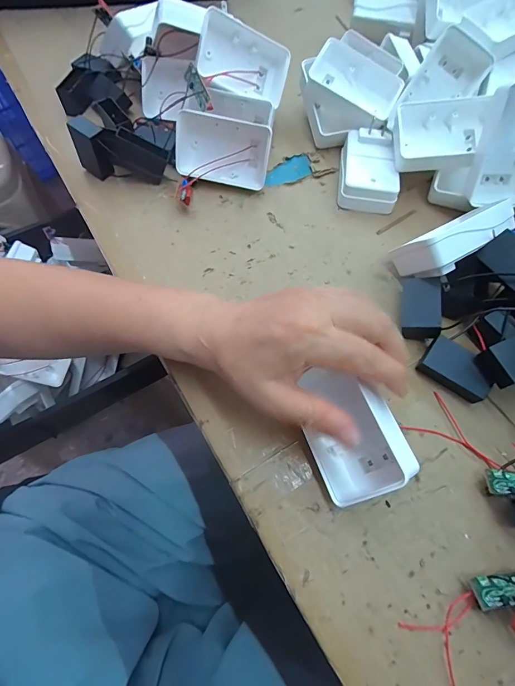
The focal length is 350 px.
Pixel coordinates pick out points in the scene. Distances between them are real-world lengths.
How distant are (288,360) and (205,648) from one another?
0.385m

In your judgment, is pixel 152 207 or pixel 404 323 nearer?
pixel 404 323

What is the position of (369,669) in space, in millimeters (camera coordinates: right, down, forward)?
(63, 184, 199)

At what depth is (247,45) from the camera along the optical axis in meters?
0.354

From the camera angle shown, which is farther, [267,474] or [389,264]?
[389,264]

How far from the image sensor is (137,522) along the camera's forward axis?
1.243 feet

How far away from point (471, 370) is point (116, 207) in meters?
0.343

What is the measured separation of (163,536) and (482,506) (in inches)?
12.24

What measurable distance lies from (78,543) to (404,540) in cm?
31.1

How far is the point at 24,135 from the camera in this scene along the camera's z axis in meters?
1.385

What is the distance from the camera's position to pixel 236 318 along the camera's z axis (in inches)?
8.44

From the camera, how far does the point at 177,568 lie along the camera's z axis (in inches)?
16.34

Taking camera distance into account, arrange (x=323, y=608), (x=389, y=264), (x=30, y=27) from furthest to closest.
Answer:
(x=30, y=27)
(x=389, y=264)
(x=323, y=608)

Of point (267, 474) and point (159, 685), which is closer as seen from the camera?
point (267, 474)

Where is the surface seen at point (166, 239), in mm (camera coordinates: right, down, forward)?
(-85, -96, 327)

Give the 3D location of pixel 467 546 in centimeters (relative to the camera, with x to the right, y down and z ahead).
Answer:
(13.4, 13.0, 22.6)

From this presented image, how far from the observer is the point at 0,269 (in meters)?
0.233

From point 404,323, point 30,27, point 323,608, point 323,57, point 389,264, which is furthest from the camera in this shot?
point 30,27

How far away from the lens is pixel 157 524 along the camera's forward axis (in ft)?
1.260

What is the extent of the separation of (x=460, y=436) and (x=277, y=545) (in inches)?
5.93

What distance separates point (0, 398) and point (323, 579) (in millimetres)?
424

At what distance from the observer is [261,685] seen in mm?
350

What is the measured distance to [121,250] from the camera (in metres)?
0.321
